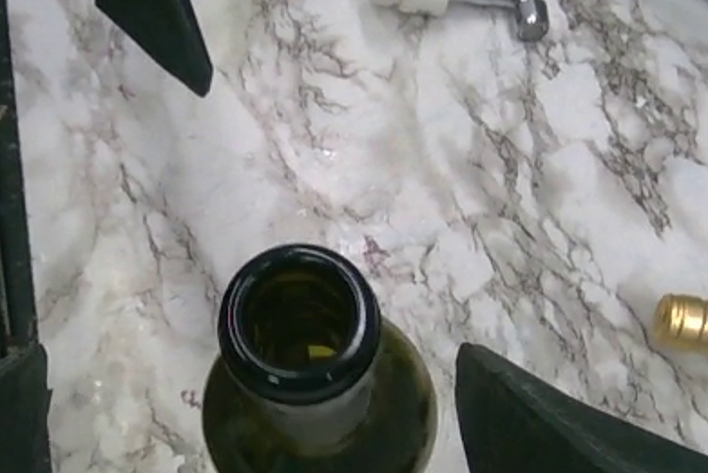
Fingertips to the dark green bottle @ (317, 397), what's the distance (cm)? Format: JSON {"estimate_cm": 3.2}
